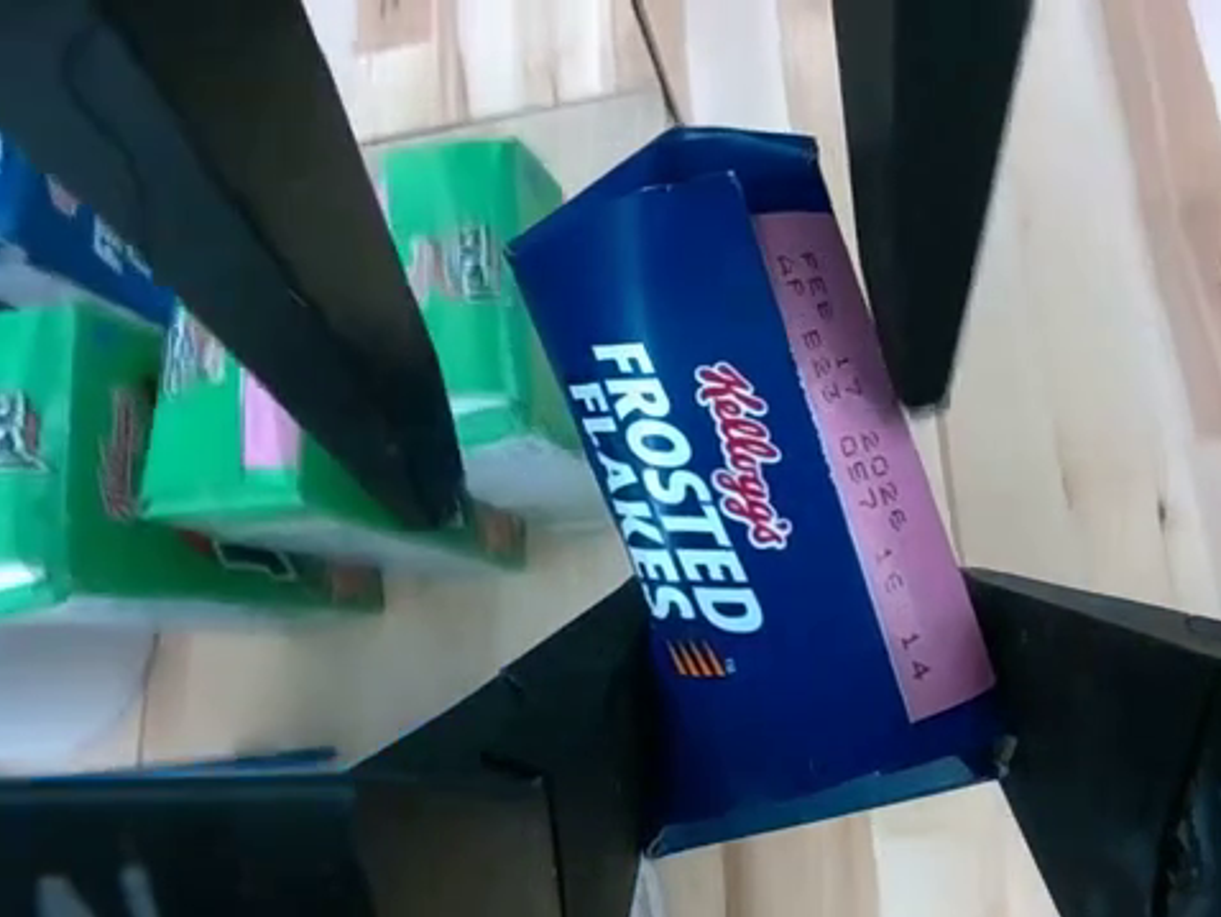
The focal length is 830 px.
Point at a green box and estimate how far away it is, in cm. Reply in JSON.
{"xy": [473, 190], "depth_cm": 18.9}
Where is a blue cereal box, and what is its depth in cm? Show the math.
Position in the image: (683, 272)
Endpoints: (669, 131), (836, 813)
Apparent size = √((836 − 669)² + (813 − 131)²) = 702 px
Physical size ≈ 7.4 cm
Distance = focal length × physical size ÷ apparent size = 830 × 7.4 ÷ 702 = 8.7 cm
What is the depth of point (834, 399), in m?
0.09
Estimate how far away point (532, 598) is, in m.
0.30
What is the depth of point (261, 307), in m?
0.08
